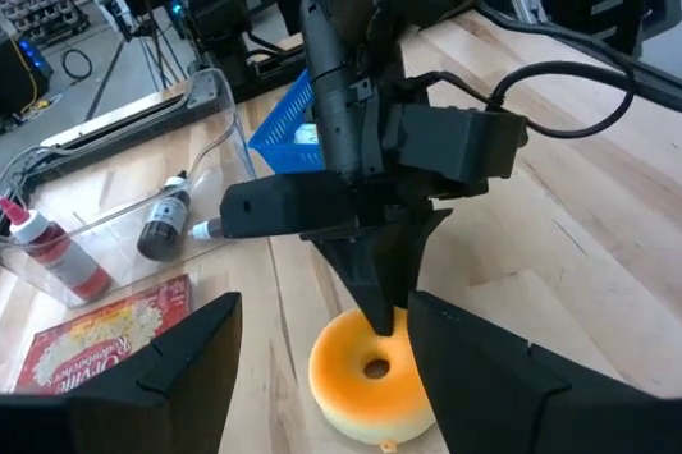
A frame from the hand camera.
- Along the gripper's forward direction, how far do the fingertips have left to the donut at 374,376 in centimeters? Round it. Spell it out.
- ten centimetres
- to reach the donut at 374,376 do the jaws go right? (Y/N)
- Y
